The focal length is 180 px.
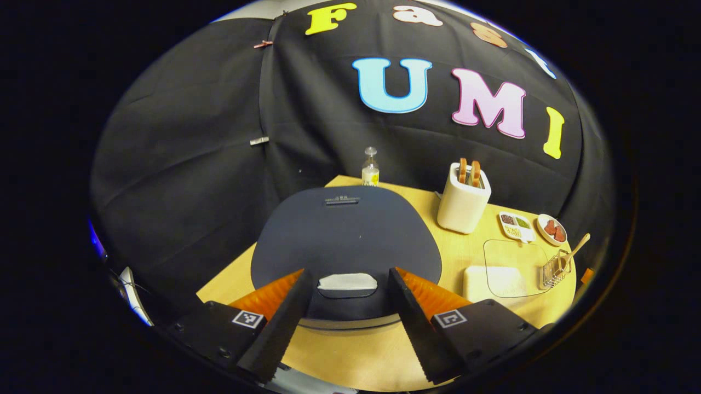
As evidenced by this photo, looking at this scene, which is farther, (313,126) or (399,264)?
(313,126)

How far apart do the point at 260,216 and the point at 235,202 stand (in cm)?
18.8

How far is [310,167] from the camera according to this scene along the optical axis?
860mm

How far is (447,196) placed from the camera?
439 mm

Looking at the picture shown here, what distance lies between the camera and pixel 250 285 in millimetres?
292

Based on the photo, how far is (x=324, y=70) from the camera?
589mm

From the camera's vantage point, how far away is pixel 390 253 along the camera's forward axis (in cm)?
16.2

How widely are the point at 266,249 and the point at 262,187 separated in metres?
0.777

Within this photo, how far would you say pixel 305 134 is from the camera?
2.550ft

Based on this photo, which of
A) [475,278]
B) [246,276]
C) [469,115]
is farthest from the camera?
[469,115]

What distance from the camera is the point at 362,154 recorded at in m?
0.748

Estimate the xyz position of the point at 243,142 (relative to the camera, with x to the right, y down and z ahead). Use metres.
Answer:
(-0.509, -0.313, 0.682)

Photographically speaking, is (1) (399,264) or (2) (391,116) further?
(2) (391,116)

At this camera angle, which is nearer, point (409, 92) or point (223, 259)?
point (409, 92)

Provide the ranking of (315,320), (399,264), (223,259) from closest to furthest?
(315,320)
(399,264)
(223,259)

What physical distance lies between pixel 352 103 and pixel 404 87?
0.238 m

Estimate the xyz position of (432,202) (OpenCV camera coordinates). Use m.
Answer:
(0.299, 0.011, 0.590)

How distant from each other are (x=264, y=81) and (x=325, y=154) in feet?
1.947

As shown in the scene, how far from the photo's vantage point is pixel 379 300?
4.80 inches

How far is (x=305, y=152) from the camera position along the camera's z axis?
0.822 meters

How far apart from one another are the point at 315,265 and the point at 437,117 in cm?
71.4

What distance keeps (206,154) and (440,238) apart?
0.922 metres

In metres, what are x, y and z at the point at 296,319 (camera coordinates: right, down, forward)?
(-0.037, 0.093, 0.088)
